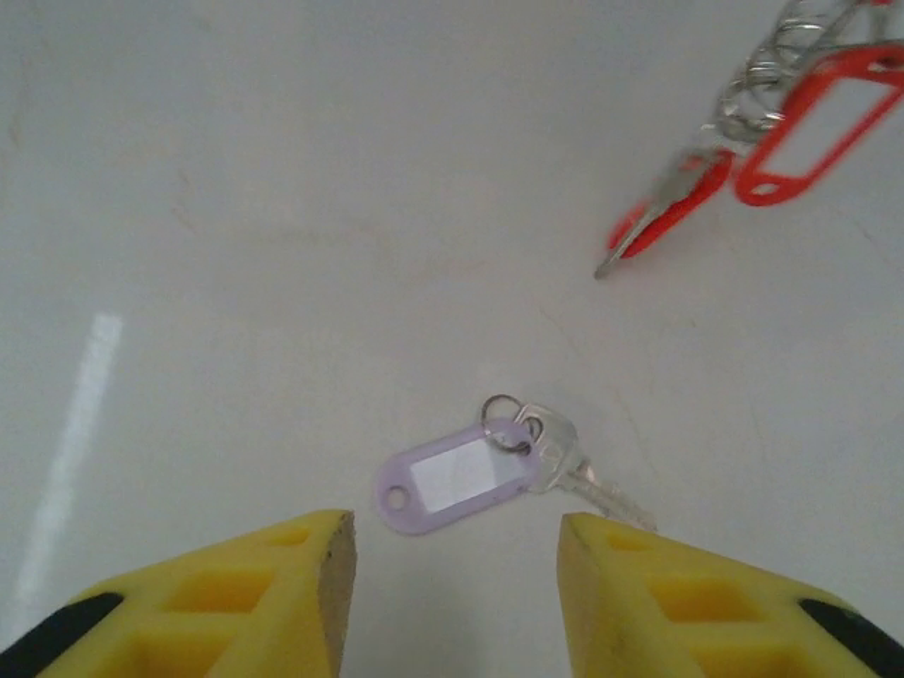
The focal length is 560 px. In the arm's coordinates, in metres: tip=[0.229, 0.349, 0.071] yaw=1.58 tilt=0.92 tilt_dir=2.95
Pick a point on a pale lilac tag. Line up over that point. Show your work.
Pale lilac tag: at (445, 480)
Spot straight below the gripper: (401, 555)
Error right in the image ≈ 0.011 m
Error up in the image ≈ 0.020 m
Image right, in the arm's axes = (cos(yaw), sin(yaw)) = (cos(1.58), sin(1.58)) = (-0.009, 1.000)
Image up, in the arm's axes = (-sin(yaw), cos(yaw)) = (-1.000, -0.009)
Move = error right · image right + error up · image up = 0.011 · (-0.009, 1.000) + 0.020 · (-1.000, -0.009) = (-0.020, 0.011) m
New position = tip + move = (0.229, 0.349) + (-0.020, 0.011) = (0.209, 0.360) m
Length of the move = √((-0.020)² + 0.011²) = 0.023 m
Lined up before moving (within 0.02 m)? 0.023 ≥ 0.02, so no
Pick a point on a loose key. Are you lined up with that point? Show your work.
Loose key: at (560, 459)
Spot straight below the gripper: (401, 555)
Error right in the image ≈ 0.045 m
Error up in the image ≈ 0.028 m
Image right, in the arm's axes = (cos(yaw), sin(yaw)) = (cos(1.58), sin(1.58)) = (-0.009, 1.000)
Image up, in the arm's axes = (-sin(yaw), cos(yaw)) = (-1.000, -0.009)
Move = error right · image right + error up · image up = 0.045 · (-0.009, 1.000) + 0.028 · (-1.000, -0.009) = (-0.028, 0.045) m
New position = tip + move = (0.229, 0.349) + (-0.028, 0.045) = (0.201, 0.394) m
Length of the move = √((-0.028)² + 0.045²) = 0.053 m
Lined up (within 0.02 m)? 0.053 ≥ 0.02, so no
